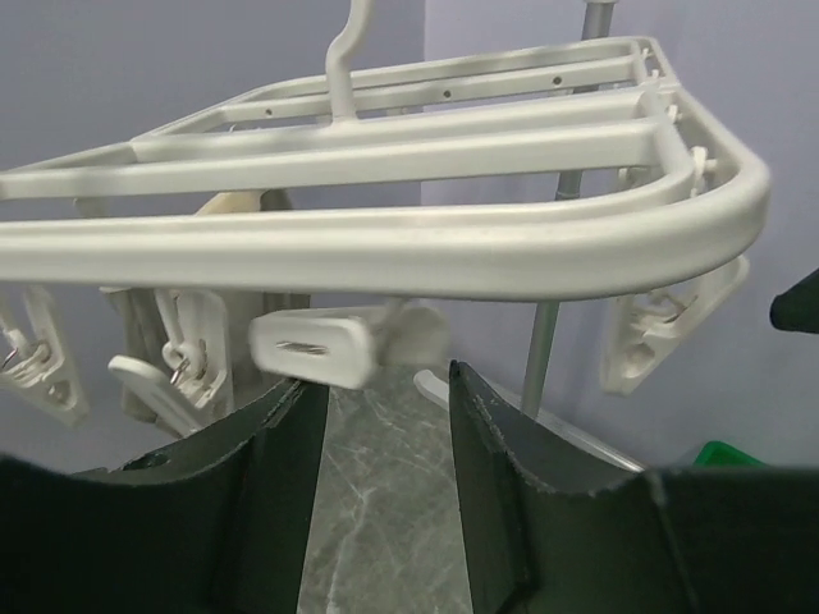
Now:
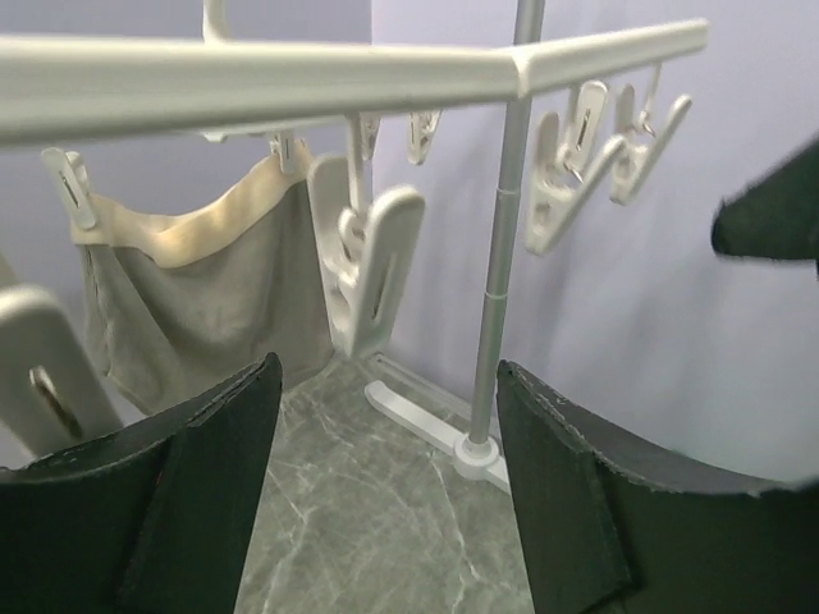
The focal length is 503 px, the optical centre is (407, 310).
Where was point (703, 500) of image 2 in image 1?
on the gripper
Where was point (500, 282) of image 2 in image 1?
hidden
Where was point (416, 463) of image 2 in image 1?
hidden
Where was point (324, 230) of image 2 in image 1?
moved
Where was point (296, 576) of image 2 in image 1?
[360, 551]
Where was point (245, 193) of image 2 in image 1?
hidden
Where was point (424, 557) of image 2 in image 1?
hidden
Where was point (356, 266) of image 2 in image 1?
moved
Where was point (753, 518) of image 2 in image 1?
on the gripper
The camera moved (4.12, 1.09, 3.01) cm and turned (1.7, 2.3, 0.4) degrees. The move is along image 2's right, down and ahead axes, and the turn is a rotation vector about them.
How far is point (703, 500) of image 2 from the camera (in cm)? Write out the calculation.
Same point in image 1: it moves with the camera, so can't triangulate
Depth ≈ 4.5 cm
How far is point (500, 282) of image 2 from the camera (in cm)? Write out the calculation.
Same point in image 1: hidden, so can't triangulate
Depth ≈ 48.4 cm
